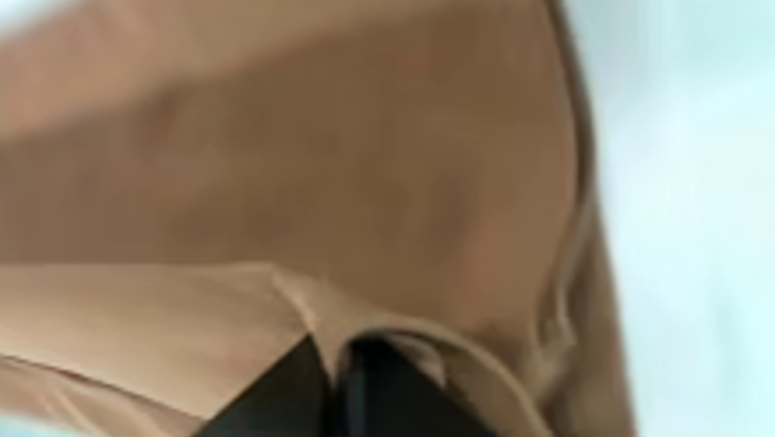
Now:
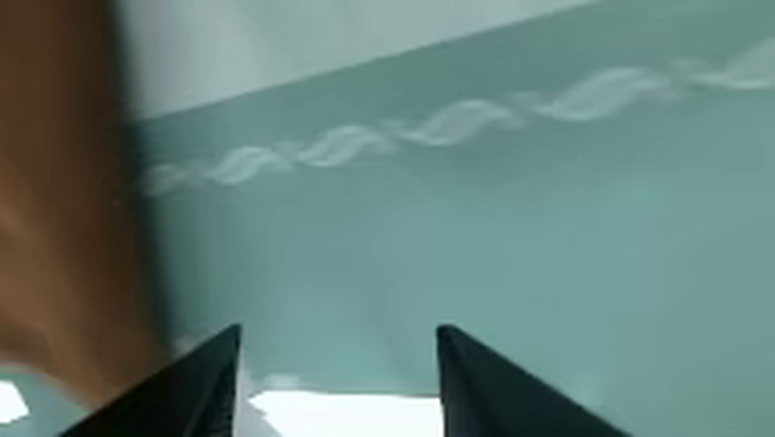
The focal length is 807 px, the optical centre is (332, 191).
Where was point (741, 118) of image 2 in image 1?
out of view
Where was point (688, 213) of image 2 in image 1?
out of view
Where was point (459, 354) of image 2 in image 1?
on the gripper
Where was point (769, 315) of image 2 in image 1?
out of view
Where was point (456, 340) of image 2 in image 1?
on the gripper
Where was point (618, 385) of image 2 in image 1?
out of view
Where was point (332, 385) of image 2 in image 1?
out of view
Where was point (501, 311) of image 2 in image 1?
out of view
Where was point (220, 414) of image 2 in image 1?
on the gripper
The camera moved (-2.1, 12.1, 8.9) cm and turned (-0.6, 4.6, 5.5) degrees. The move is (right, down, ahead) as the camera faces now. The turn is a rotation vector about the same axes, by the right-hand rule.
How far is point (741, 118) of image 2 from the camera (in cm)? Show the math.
Same point in image 1: out of view, so can't triangulate
Estimated depth ≈ 16.4 cm
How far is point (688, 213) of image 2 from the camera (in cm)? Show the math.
Same point in image 1: out of view, so can't triangulate
Estimated depth ≈ 17.6 cm
